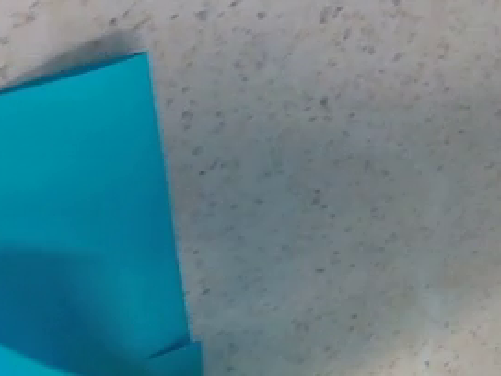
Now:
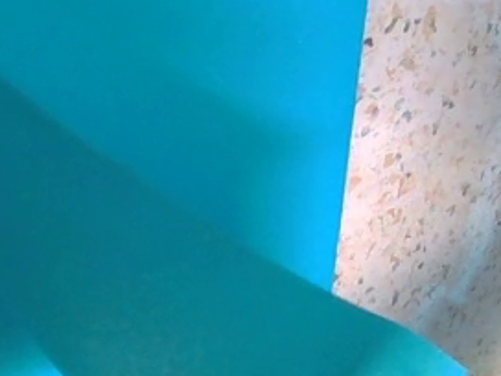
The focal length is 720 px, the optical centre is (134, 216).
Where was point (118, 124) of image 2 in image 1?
[87, 208]
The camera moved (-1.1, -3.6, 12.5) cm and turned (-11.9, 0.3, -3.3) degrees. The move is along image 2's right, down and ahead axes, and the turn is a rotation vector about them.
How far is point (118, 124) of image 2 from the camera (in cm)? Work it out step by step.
Same point in image 1: (87, 208)
Lens distortion: small
Corrected for the turn = (87, 208) rotated by (11.9, -0.3, 3.3) degrees = (87, 53)
Disparity in y = 53 − 124 = -71 px
Pixels from centre = 53 − 216 = -163 px
Depth = (focal length × move down − pixels from centre × move ahead) / disparity = (720 × (-3.6) − (-163) × 12.5) / (-71) = (-2592 − (-2037.5)) / (-71) = -554.5 / (-71) = 7.8 cm
